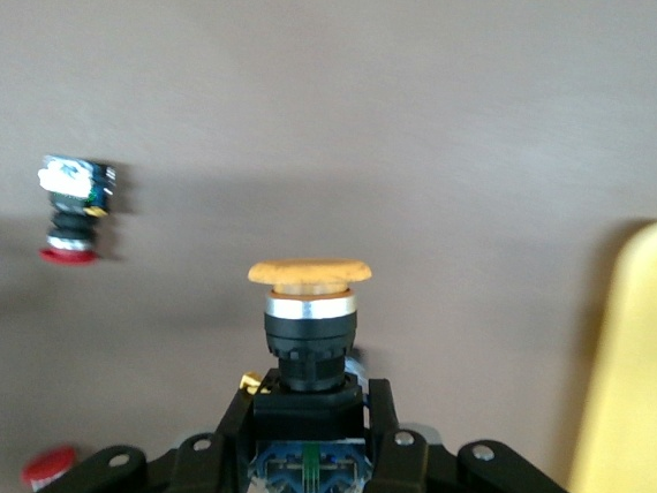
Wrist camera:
- foreground pick, the point at (382, 112) vs the yellow button @ (309, 331): yellow button @ (309, 331)
- the point at (126, 425) depth estimate (centimetres): 37.6
- the point at (98, 381)/the point at (412, 53) closer to camera: point at (412, 53)
- the point at (465, 463) z distance from camera (centimetres): 10.4
- camera depth of the point at (563, 335) (centimetres): 31.2
